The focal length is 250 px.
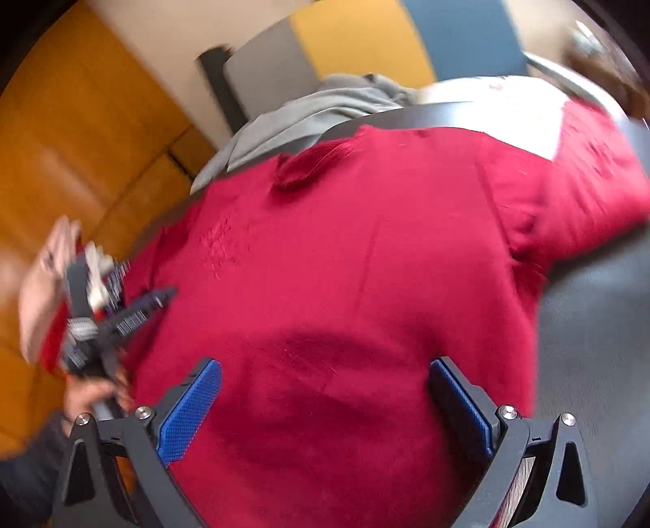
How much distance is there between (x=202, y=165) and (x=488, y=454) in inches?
62.89

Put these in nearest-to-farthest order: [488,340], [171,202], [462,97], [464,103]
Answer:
[488,340], [464,103], [462,97], [171,202]

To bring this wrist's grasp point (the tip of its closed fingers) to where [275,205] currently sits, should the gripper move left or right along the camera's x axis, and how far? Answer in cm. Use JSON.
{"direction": "left", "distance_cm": 5.4}

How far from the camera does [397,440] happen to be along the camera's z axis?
9.4cm

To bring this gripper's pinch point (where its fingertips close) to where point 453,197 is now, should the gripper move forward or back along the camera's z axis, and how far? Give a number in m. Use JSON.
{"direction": "forward", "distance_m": 0.029}

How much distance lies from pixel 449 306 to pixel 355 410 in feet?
0.23

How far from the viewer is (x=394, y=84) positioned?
56.3 cm

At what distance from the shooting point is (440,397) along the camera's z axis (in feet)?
0.31

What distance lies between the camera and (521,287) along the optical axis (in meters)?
0.11

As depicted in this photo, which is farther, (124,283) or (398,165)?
(124,283)

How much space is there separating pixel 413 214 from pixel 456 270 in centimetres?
5.4

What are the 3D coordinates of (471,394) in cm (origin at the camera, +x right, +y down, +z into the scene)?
(5.5, 4.1, 7.5)

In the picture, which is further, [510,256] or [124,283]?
[124,283]

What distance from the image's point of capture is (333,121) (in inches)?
22.46

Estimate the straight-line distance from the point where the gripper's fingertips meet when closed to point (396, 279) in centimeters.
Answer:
5.5

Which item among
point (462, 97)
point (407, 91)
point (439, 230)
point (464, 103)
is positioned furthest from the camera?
point (407, 91)

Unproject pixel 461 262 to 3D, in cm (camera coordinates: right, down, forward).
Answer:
(7.8, -1.2, 12.7)

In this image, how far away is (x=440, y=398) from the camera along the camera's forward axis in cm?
9.4

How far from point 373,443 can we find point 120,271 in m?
0.65

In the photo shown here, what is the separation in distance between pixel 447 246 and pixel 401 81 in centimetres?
80.4

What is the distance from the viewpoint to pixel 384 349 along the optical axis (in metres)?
0.12

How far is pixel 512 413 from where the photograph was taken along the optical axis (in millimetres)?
58

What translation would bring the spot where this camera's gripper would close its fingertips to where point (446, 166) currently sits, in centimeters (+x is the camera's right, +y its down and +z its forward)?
(10.5, -13.8, 5.0)

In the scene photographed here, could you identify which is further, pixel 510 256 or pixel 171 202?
pixel 171 202

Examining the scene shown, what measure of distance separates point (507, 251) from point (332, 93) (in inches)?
28.66

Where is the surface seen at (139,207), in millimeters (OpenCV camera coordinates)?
(-893, -369, 921)

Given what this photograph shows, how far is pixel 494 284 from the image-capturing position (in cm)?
11.3
